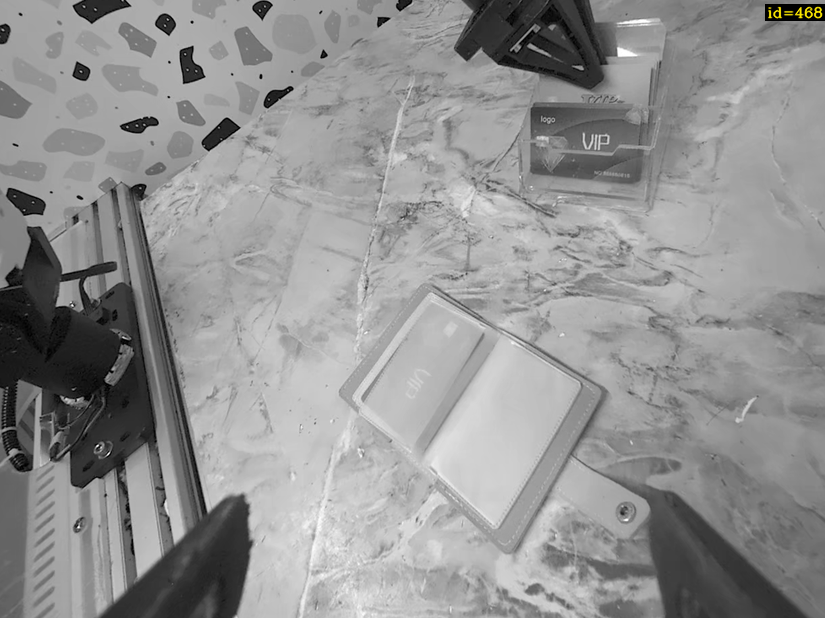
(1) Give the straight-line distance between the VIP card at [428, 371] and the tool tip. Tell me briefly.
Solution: The gap is 22.5 centimetres.
